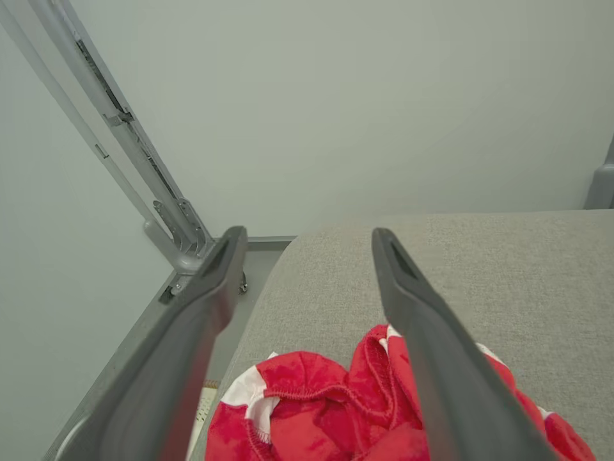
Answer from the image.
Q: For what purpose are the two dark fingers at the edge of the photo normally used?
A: Gripping and holding objects.
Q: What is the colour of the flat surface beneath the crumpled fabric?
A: The flat surface is grey.
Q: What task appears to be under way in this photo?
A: Handling or picking up fabric.
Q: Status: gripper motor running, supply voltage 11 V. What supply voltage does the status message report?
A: The status message reports a supply voltage of 11 V.
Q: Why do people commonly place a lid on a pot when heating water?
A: A lid retains heat, so the water boils sooner.
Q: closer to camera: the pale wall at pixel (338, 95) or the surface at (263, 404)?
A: the surface at (263, 404)
